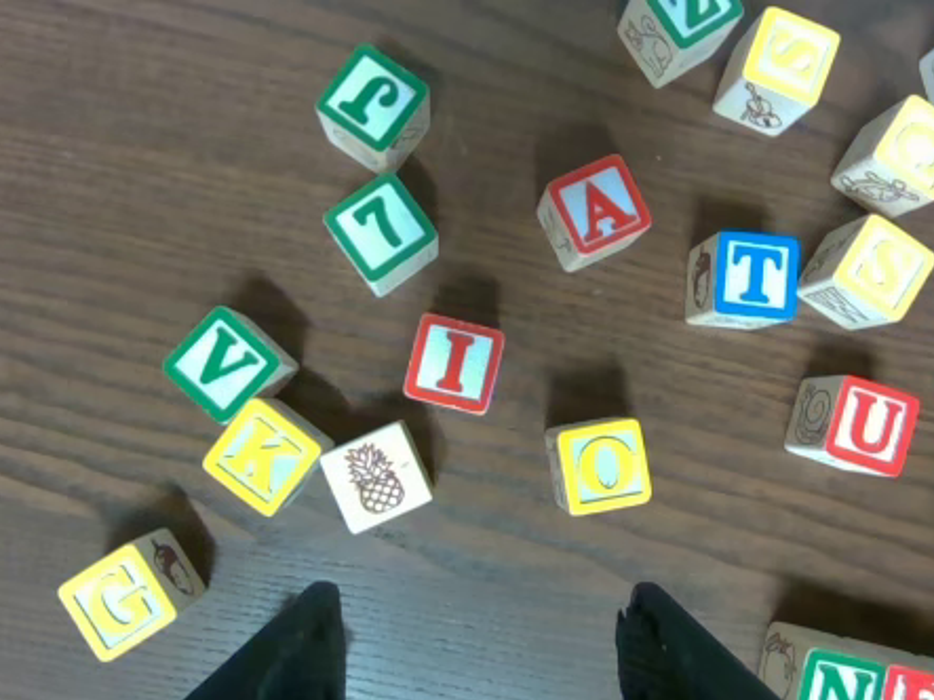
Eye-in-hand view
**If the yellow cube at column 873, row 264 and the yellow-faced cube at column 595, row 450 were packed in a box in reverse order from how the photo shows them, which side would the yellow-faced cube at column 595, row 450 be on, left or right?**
right

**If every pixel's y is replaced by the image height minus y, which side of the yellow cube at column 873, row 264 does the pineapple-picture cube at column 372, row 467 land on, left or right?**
left

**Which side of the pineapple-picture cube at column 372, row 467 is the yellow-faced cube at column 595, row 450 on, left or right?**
right

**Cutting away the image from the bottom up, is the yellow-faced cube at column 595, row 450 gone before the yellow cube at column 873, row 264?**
yes

